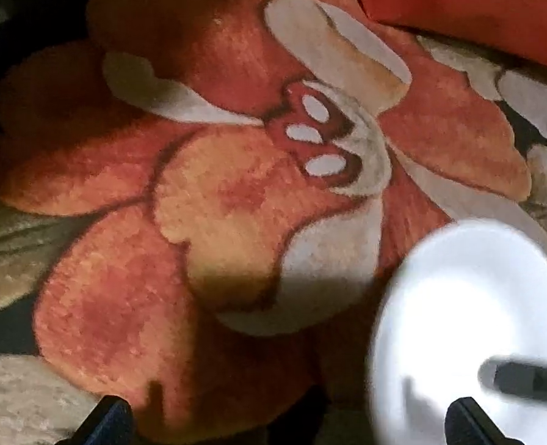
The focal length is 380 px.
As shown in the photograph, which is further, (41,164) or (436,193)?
(436,193)

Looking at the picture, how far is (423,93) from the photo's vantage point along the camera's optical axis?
232mm

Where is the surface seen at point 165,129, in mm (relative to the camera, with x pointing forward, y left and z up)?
(177, 53, 47)

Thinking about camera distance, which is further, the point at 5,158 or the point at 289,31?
the point at 289,31

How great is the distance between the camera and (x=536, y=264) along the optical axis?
0.505 feet

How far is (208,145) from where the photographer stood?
0.179 meters

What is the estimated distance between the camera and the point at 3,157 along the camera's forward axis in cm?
15.4

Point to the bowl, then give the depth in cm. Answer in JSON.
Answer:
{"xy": [469, 345], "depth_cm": 15.3}

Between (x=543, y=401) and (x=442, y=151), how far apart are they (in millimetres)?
154

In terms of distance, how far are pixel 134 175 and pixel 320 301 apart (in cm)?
10.2

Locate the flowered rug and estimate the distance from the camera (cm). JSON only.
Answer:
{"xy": [198, 228], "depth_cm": 16.3}

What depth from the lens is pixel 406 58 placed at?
0.243m

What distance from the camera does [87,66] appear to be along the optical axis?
0.183 meters

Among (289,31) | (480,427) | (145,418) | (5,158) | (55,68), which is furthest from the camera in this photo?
(289,31)

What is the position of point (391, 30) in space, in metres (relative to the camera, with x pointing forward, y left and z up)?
(0.253, -0.086, 0.151)

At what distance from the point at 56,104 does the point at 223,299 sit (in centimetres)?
13.7

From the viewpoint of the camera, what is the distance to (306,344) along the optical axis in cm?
15.4

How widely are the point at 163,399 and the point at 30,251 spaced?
0.088 meters

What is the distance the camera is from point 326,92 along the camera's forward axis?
20.9 centimetres
